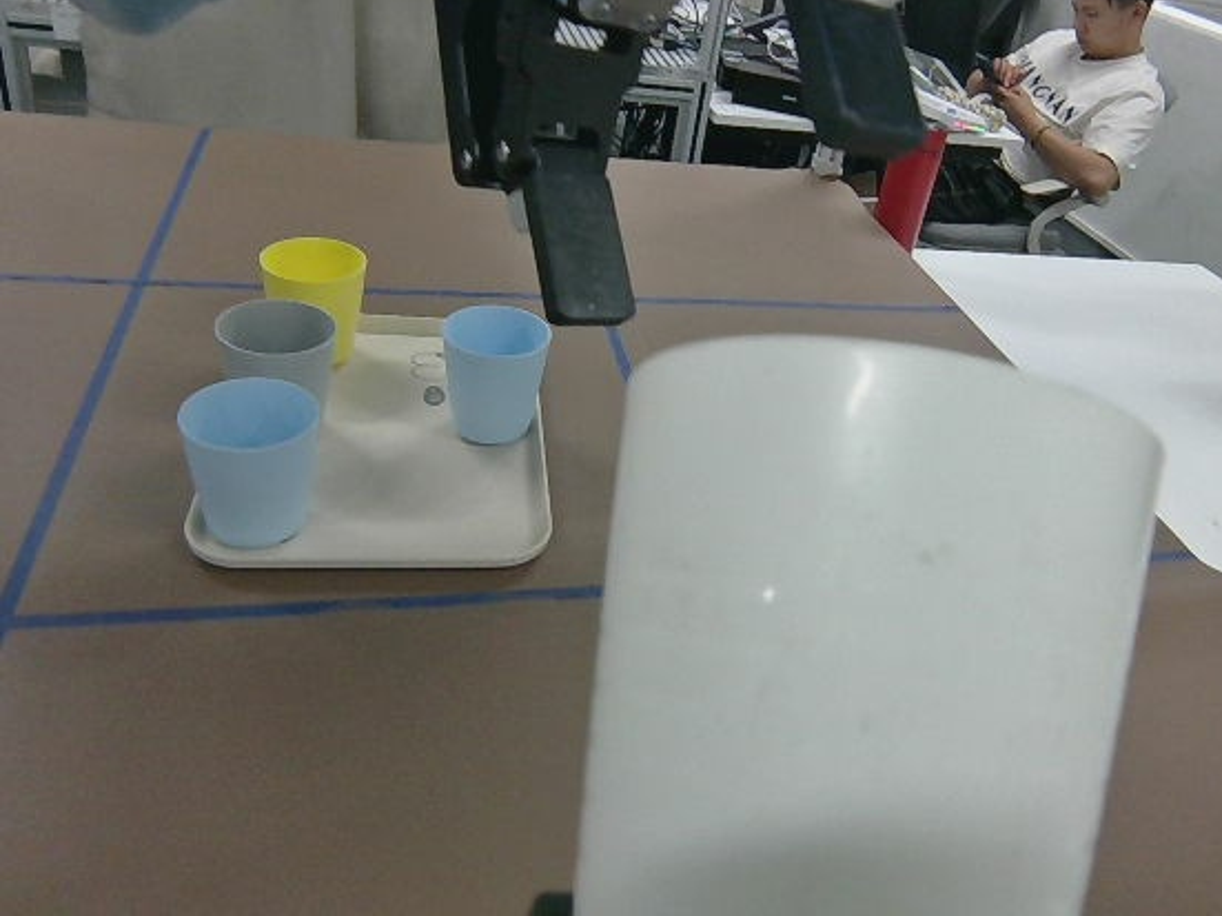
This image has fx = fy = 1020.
What would the cup @ column 249, row 429 measure tip to tip? Give it in cm. No need to be exact. Number only.
Answer: 10
